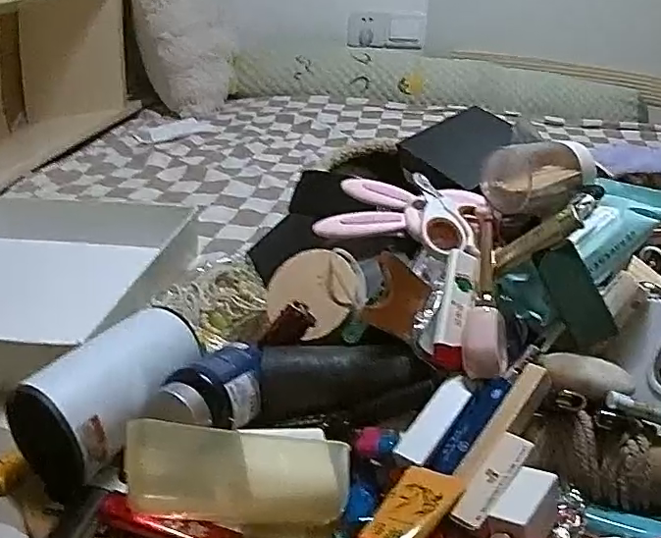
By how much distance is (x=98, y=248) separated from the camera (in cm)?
60.8

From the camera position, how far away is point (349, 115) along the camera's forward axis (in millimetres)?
1096

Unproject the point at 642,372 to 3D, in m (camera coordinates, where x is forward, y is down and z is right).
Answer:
(0.328, 0.060, 0.189)

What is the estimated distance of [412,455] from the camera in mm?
312

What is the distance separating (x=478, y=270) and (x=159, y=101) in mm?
969

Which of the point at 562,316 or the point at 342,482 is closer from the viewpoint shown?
the point at 342,482

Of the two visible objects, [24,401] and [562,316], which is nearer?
[24,401]

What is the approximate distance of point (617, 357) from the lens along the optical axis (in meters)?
0.342

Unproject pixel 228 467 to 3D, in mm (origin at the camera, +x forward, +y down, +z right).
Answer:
(276, 92, -52)

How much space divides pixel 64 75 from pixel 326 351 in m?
0.985

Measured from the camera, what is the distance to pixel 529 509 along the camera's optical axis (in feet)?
0.821

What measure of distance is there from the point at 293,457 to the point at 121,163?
0.680 meters

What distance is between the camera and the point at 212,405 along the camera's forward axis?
324mm

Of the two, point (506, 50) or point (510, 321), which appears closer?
point (510, 321)

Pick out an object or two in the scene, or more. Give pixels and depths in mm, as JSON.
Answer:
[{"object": "white pillow", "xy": [178, 34], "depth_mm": 1046}, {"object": "orange tube", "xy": [390, 536], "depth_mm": 260}]

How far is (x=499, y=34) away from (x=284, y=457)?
3.927ft

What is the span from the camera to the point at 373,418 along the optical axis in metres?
0.353

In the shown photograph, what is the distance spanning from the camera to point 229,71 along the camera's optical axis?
3.916 ft
